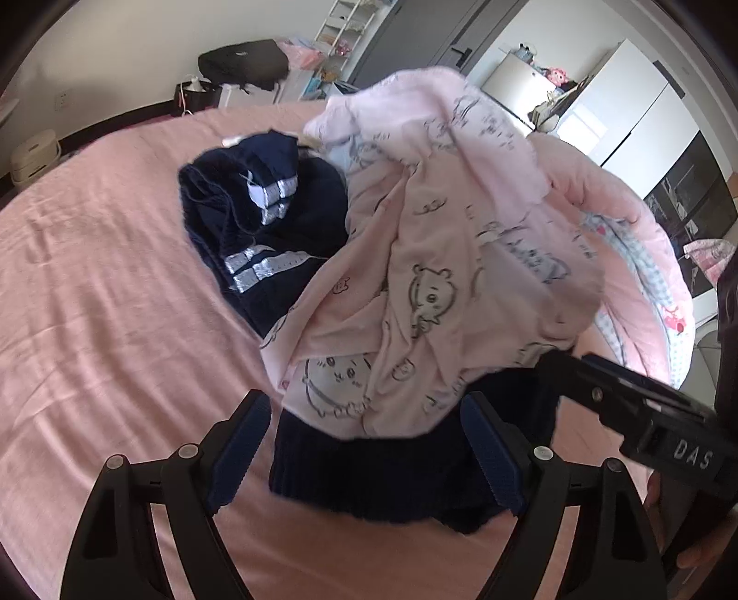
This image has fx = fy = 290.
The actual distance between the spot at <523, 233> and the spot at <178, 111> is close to 161 cm.
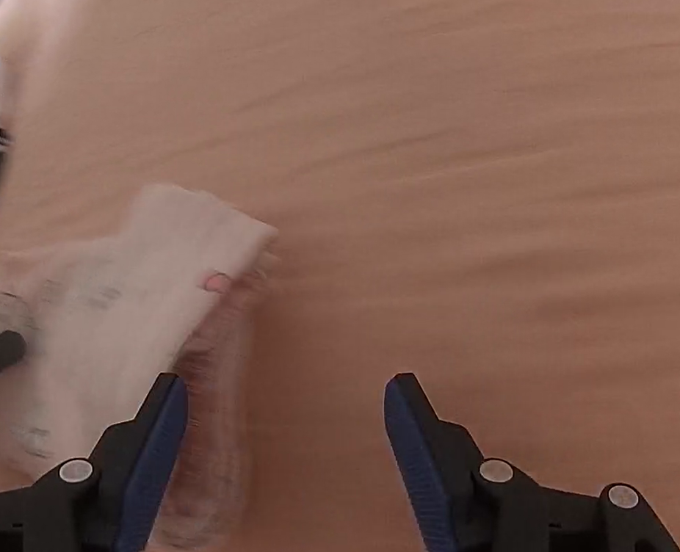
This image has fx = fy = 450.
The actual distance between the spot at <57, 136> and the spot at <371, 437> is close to 32 cm.
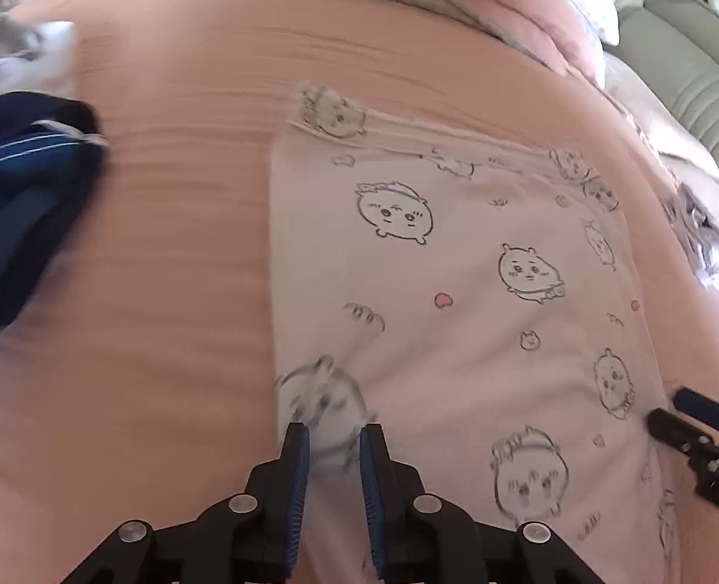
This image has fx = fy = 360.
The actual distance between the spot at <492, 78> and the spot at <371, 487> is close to 41 cm.
